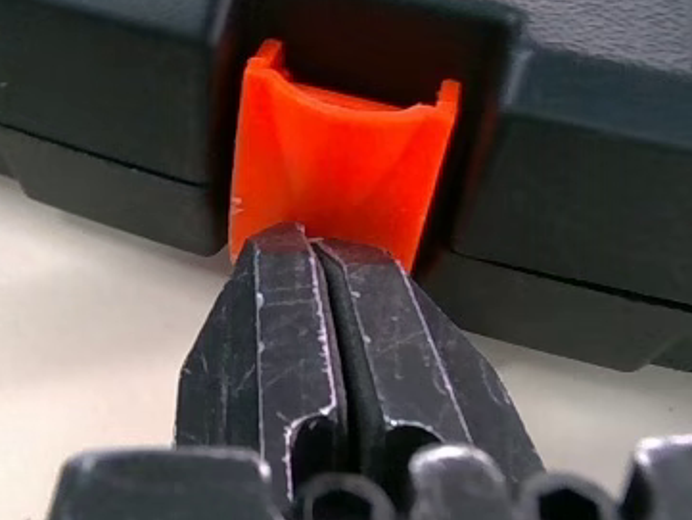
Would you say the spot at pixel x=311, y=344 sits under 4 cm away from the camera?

nope

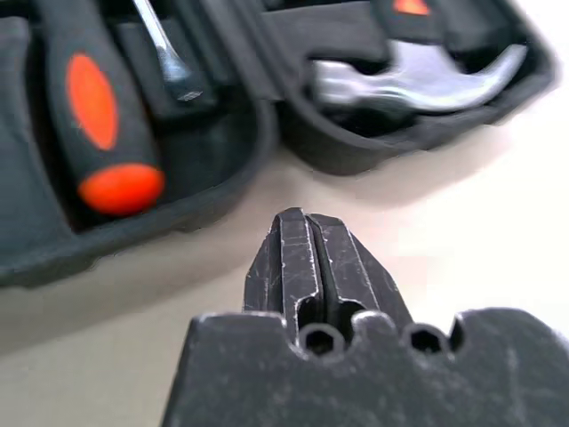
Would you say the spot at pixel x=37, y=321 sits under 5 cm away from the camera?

nope

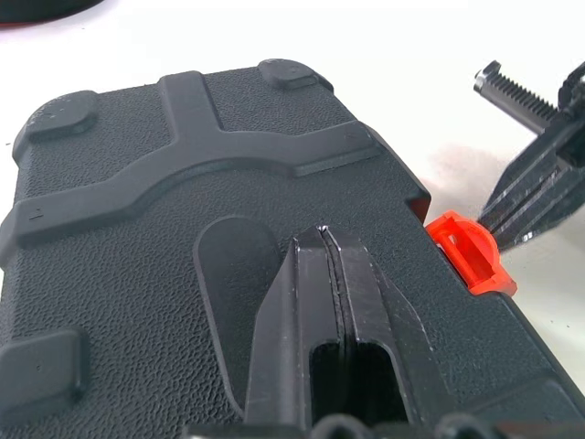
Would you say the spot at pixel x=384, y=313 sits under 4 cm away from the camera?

nope

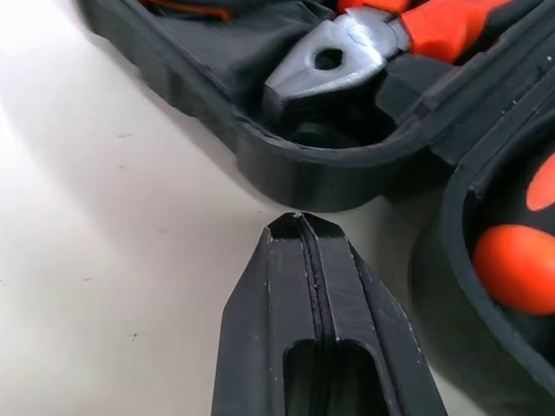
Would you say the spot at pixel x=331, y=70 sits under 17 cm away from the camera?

yep

